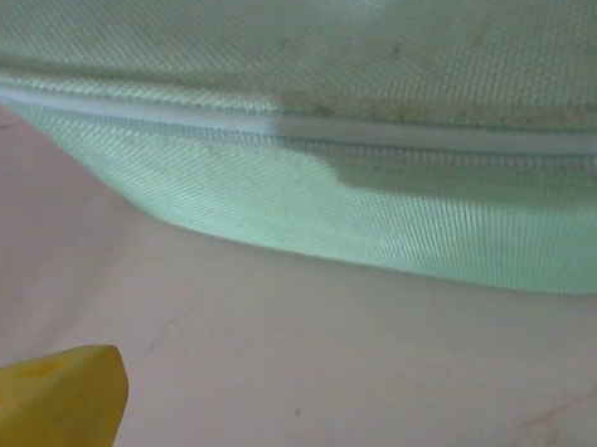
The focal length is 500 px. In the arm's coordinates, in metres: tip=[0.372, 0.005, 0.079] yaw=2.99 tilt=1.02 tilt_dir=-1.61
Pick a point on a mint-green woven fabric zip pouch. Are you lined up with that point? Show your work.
Mint-green woven fabric zip pouch: at (378, 83)
Where the gripper would land if it went straight down: (407, 416)
Offset right in the image ~ 0.006 m (as if seen from straight overhead; perspective puts the point's pixel left of the landing spot)
Offset up in the image ~ 0.054 m
Image right, in the arm's axes = (cos(yaw), sin(yaw)) = (cos(2.99), sin(2.99)) = (-0.989, 0.151)
Image up, in the arm's axes = (-sin(yaw), cos(yaw)) = (-0.151, -0.989)
Move = offset right * image right + offset up * image up = 0.006 * (-0.989, 0.151) + 0.054 * (-0.151, -0.989) = (-0.014, -0.053) m
New position = tip + move = (0.372, 0.005) + (-0.014, -0.053) = (0.358, -0.048) m
Distance to move = sqrt((-0.014)**2 + (-0.053)**2) = 0.055 m
Lined up (within 0.02 m)? 0.055 >= 0.02, so no
